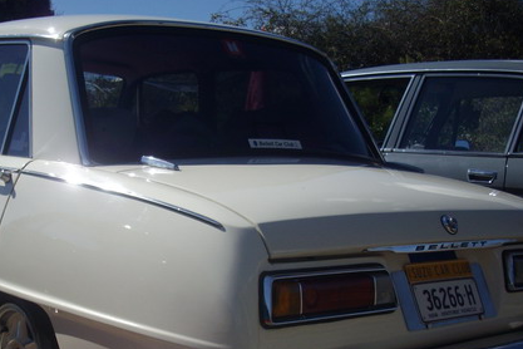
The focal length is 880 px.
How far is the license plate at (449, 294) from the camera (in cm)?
212.9
